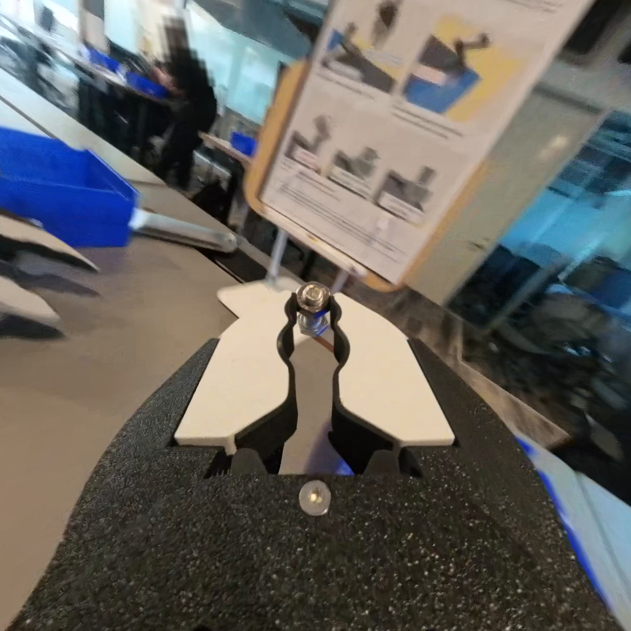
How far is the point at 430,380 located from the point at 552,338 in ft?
10.774

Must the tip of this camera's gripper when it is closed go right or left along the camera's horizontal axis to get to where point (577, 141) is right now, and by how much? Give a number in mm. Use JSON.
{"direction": "right", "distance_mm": 2619}

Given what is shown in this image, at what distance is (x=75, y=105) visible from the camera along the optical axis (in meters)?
3.397

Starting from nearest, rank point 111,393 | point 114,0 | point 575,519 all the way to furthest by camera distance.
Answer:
1. point 111,393
2. point 575,519
3. point 114,0

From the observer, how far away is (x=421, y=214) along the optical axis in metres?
0.366

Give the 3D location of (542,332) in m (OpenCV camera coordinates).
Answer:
(2.220, 0.169, 2.590)

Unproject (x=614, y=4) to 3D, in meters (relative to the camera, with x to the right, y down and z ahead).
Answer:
(2.552, -2.650, 2.258)

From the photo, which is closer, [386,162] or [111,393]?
[111,393]

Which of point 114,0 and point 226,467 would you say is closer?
point 226,467

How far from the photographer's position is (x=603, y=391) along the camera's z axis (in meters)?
2.237

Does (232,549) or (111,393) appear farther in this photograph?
(111,393)

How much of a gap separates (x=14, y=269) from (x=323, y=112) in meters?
0.469

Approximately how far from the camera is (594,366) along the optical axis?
2.538m

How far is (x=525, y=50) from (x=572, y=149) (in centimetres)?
361.6

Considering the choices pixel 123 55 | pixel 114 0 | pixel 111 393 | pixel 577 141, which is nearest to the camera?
pixel 111 393

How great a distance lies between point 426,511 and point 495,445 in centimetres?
2.6

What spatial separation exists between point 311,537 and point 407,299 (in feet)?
11.559

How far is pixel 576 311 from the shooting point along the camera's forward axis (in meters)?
2.900

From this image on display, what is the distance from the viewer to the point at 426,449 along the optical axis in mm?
60

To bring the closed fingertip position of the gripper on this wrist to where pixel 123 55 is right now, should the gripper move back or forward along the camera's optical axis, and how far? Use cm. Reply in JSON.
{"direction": "forward", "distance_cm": 318.9}

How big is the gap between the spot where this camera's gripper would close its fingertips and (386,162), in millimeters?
323

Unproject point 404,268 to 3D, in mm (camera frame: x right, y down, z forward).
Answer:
(131, -69, 390)

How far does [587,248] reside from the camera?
2958 millimetres

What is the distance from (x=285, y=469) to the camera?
0.936 feet

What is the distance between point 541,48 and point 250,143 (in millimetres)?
2188

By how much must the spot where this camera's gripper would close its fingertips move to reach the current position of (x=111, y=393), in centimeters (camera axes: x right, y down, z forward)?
(-20.9, 9.1, 13.0)

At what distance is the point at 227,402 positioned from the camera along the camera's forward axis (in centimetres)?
7.1
